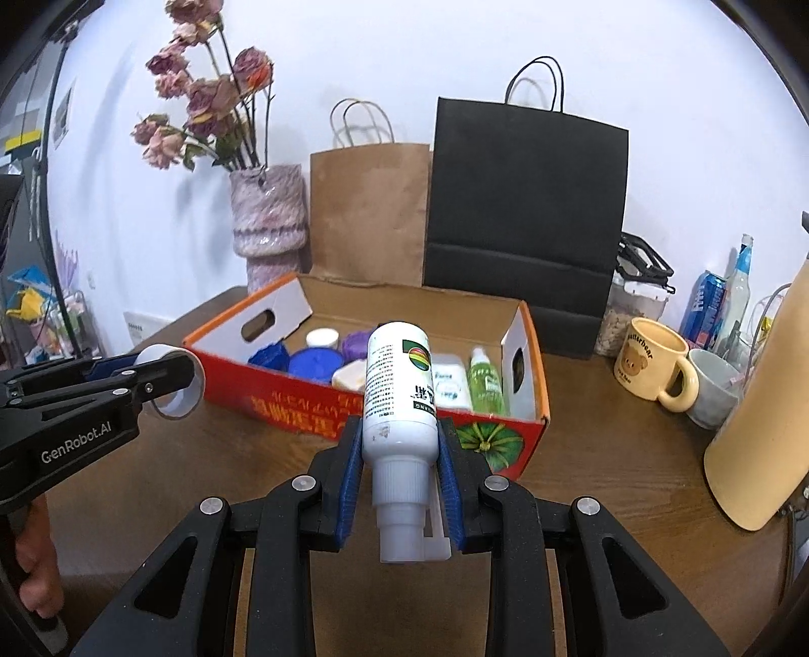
Q1. Which side of the image would the yellow bear mug move toward on its way to the tape roll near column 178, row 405, the left or the right? Format: JSON
A1. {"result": "left"}

Q2. Destination is the box near column 299, row 304. Moving the white bottle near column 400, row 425 there: closer to the camera or farther from the camera? Format: JSON
A2. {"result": "farther"}

Q3. Is the white bottle less than 4 centimetres in width? Format: JSON
A3. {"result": true}

Q4. Is the white bottle at a smaller or larger distance from the camera than the yellow bear mug? Say closer or farther. Format: JSON
A4. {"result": "closer"}

Q5. For the yellow bear mug, the stationary target, which direction must the white bottle be moved horizontally in the image? Format: JSON
A5. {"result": "right"}

Q6. The tape roll is fixed in place. Closer to the camera or farther from it: which way does the yellow bear mug have to go to reach it? Format: JSON
A6. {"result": "closer"}

